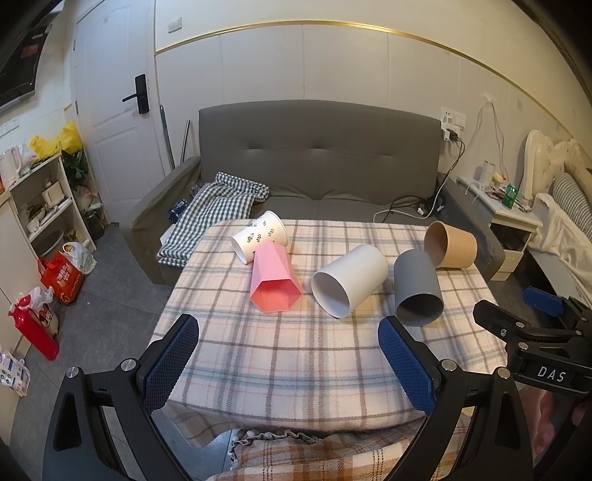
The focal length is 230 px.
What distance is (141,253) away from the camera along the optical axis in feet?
2.443

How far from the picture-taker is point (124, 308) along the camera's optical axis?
0.920 metres

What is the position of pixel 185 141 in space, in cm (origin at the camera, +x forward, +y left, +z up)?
(103.8, 55.4, 60.8)

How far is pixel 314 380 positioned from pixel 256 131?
989 mm

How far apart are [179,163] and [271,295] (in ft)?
3.892

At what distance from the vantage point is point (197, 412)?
208mm

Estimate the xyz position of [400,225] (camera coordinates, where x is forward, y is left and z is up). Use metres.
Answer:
(0.487, -0.266, 0.065)

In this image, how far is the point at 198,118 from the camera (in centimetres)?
98.5

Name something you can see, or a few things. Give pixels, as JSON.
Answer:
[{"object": "pink faceted cup", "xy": [273, 281]}]

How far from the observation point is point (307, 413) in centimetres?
20.3

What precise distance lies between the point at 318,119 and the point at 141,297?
3.908 feet

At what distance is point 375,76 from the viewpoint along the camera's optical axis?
2.465ft

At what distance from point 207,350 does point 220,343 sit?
0.067ft

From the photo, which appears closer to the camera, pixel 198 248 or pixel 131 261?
pixel 198 248

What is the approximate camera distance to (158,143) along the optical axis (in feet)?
3.565

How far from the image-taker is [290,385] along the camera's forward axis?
0.231 meters

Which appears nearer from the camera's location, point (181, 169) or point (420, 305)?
point (420, 305)

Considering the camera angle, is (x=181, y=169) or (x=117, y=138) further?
(x=117, y=138)
